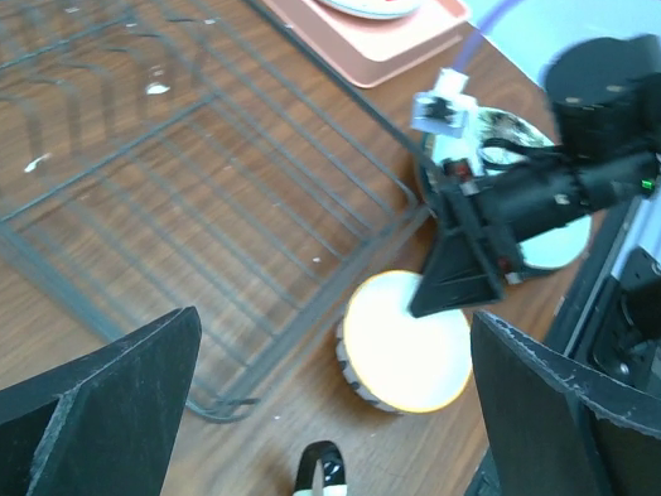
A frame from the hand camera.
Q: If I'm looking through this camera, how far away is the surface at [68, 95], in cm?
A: 42.5
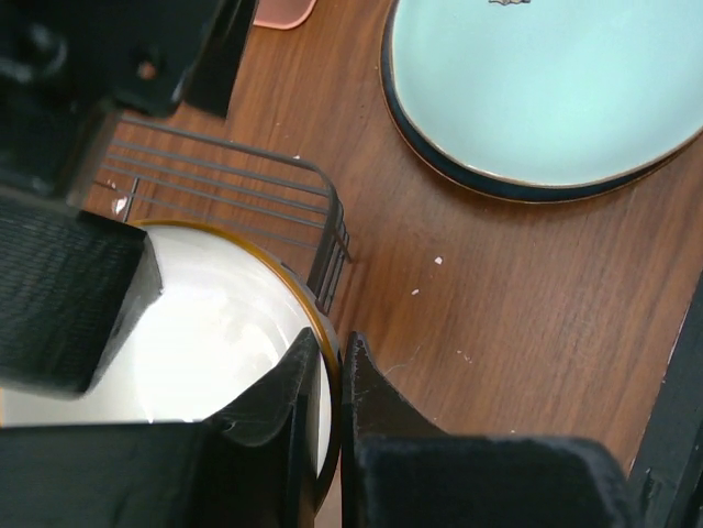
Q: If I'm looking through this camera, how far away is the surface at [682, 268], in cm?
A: 26.4
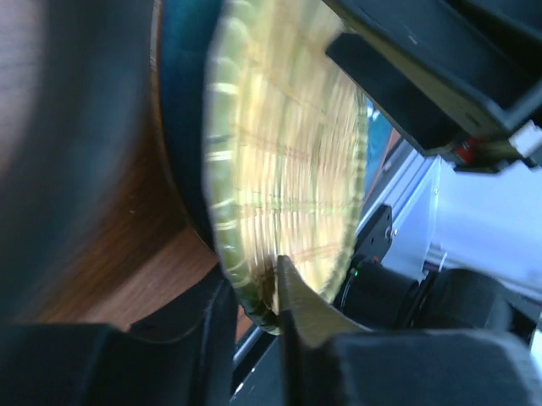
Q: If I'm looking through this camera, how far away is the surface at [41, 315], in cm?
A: 12.4
